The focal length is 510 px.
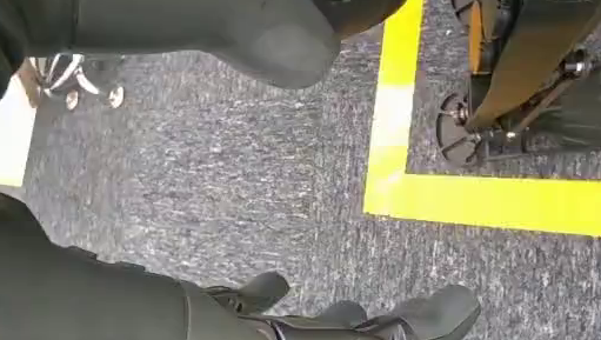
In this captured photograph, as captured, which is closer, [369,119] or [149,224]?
[369,119]

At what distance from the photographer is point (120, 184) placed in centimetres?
103.6

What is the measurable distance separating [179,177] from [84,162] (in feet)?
1.040

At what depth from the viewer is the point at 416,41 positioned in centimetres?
66.8

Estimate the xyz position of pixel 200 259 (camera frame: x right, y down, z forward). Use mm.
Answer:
(-166, 151, 868)

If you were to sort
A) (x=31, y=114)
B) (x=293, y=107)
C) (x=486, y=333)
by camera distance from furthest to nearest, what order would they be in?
(x=31, y=114), (x=293, y=107), (x=486, y=333)

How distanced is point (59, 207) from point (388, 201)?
0.824m

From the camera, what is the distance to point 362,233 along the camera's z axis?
67.9 centimetres

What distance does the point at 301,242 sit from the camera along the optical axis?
0.742 m

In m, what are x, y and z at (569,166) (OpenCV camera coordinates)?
(0.290, -0.004, 0.525)

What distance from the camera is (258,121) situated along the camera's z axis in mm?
828

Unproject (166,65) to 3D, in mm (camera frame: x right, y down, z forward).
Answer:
(-251, -198, 994)

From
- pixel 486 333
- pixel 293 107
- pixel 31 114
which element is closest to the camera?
pixel 486 333

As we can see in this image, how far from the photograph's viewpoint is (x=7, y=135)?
1.289m

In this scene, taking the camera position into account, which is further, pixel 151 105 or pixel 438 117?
pixel 151 105

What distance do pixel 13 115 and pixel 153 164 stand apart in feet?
1.756

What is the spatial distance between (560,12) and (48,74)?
126.3cm

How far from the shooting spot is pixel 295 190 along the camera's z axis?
0.761 m

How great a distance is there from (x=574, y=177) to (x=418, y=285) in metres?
0.223

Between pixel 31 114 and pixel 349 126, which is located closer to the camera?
pixel 349 126

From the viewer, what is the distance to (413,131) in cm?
65.2

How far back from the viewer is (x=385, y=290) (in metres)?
0.645

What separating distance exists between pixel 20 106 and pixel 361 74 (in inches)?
37.65
